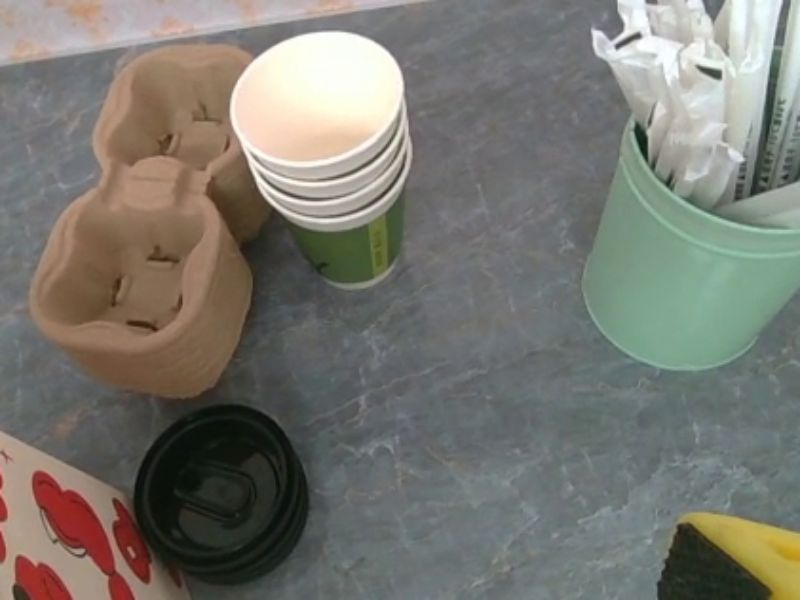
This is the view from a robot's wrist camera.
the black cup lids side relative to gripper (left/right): left
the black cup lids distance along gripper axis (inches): 9.7
